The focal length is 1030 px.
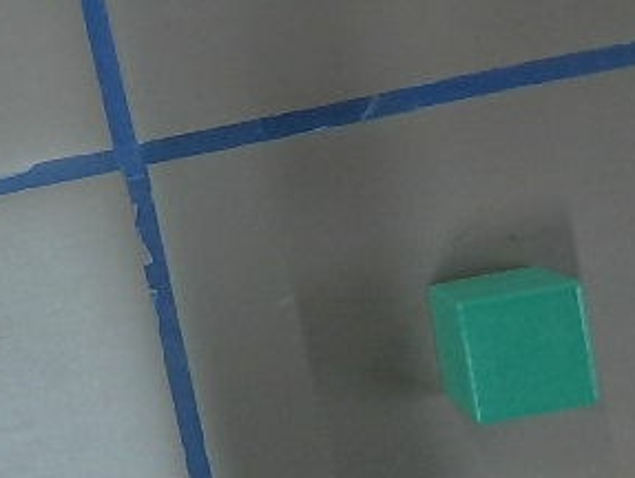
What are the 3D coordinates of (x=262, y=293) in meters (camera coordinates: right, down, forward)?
(-0.024, 0.023, 0.440)

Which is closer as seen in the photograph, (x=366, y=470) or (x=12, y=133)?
(x=12, y=133)

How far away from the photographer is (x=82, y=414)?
435mm

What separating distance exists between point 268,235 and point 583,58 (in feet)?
0.494

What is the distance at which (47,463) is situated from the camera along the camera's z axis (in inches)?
17.12

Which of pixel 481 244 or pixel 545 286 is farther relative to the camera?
pixel 481 244

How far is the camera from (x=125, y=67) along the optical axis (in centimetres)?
42.3

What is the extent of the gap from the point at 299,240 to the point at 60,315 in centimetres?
10.7

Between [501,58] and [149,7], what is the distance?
0.487 feet

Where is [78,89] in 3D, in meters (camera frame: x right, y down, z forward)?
(-0.099, -0.062, 0.421)

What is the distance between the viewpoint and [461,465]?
459mm

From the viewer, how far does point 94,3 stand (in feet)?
1.374

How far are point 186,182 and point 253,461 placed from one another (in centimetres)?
12.5

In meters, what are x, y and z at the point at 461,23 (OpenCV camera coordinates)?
(0.059, -0.090, 0.440)

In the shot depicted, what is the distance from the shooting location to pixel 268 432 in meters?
0.446

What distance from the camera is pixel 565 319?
15.98 inches

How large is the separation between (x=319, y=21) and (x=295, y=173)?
0.064 metres

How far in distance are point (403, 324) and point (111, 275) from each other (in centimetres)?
12.7

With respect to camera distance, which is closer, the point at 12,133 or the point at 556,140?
the point at 12,133

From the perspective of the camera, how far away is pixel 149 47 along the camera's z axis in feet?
1.389

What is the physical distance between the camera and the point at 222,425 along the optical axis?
0.443 meters
